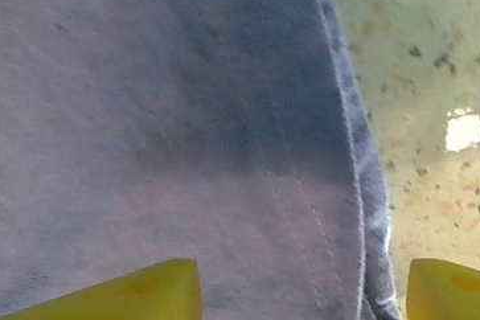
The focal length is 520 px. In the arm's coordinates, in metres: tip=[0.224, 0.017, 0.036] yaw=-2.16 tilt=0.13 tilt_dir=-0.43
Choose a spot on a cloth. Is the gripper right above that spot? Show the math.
Cloth: at (113, 80)
Going straight down, the gripper lands at: (304, 205)
Gap right in the picture ≈ -0.040 m
Gap up in the picture ≈ 0.031 m
Picture right, in the arm's axes = (cos(yaw), sin(yaw)) = (cos(-2.16), sin(-2.16)) = (-0.556, -0.831)
Picture up, in the arm's axes = (-sin(yaw), cos(yaw)) = (0.831, -0.556)
Move = gap right × picture right + gap up × picture up = -0.040 × (-0.556, -0.831) + 0.031 × (0.831, -0.556) = (0.048, 0.016) m
Target = tip + move = (0.224, 0.017) + (0.048, 0.016) = (0.272, 0.033) m
Distance to move = √(0.048² + 0.016²) = 0.051 m
Lined up (within 0.02 m)? 0.051 ≥ 0.02, so no
